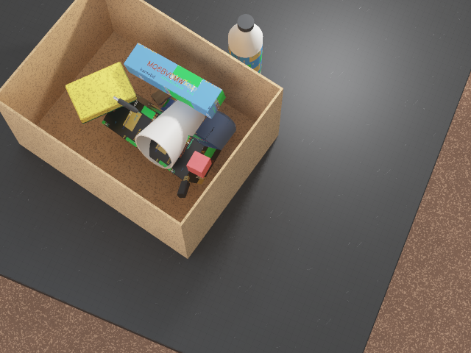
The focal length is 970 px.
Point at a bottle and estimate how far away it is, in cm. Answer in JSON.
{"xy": [246, 43], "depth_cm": 175.7}
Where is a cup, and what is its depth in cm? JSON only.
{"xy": [170, 131], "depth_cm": 168.8}
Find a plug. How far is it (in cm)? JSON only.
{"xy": [126, 104], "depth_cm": 172.0}
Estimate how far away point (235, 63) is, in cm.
168.8
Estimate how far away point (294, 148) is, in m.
1.86
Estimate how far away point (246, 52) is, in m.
1.77
